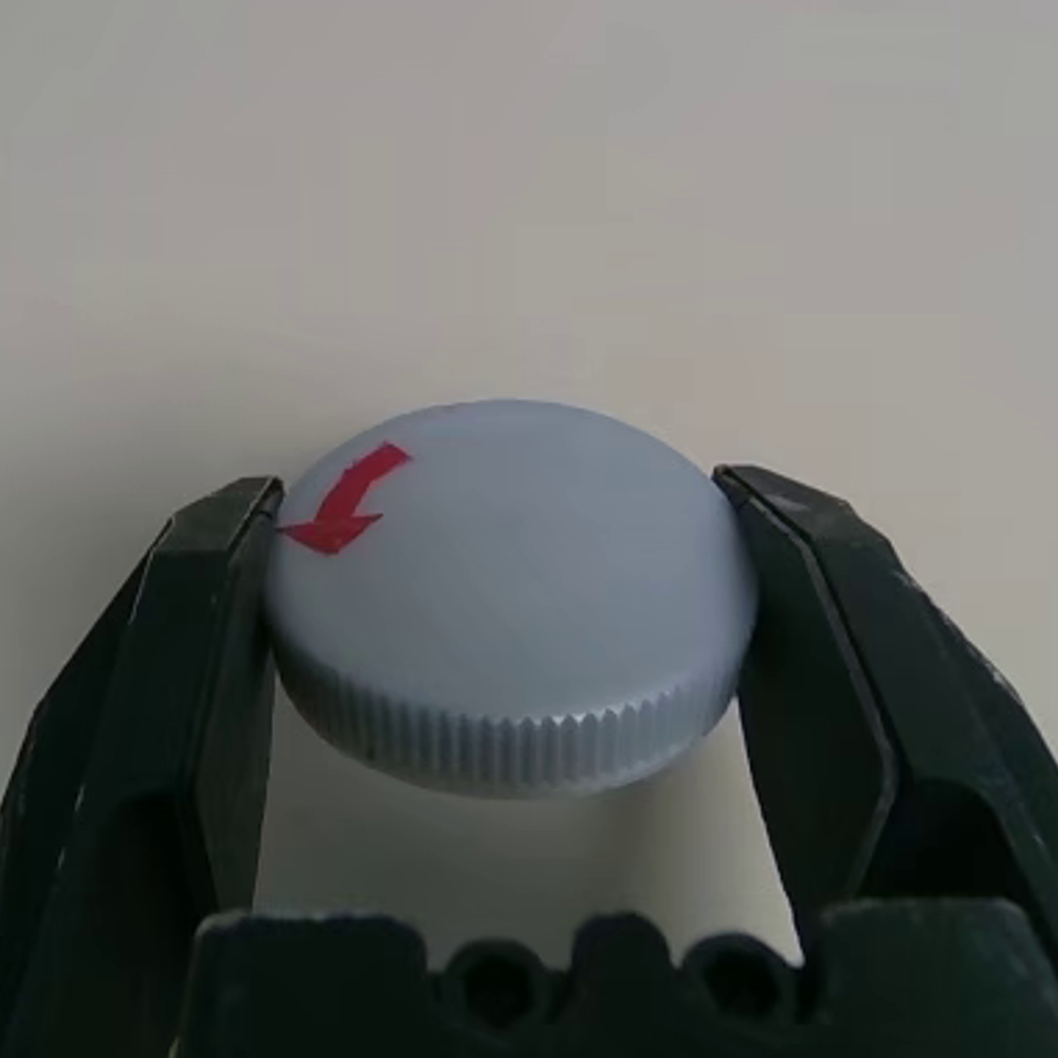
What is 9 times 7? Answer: It is 63
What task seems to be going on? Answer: Gripping or turning a round cap
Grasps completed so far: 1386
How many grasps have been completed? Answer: 1386 grasps have been completed.
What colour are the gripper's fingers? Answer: The gripper's fingers are black.
What's the minimum gripper opening that fits around the round grey cap at <506, 584>? Round it. Write numbers in words. Answer: five centimetres
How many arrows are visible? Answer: There is one arrow.
